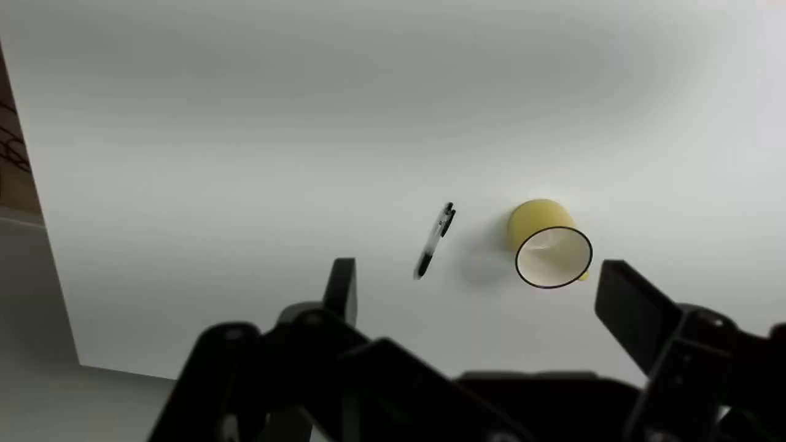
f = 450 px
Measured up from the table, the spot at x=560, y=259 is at 53 mm.
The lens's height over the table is 554 mm.
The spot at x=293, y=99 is 0 mm above the table.
